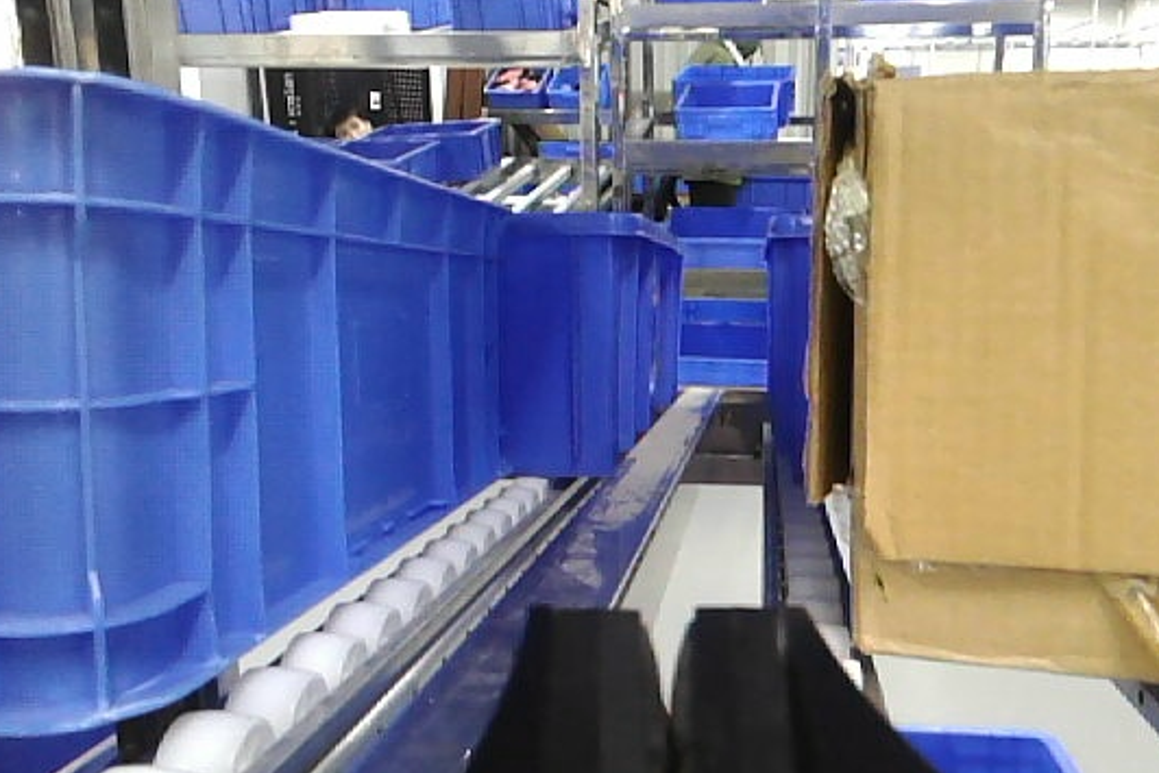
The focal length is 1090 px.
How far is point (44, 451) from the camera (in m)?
0.27
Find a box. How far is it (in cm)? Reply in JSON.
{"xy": [1099, 362], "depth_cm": 33.9}
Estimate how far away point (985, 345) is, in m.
0.35
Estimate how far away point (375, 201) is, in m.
0.43
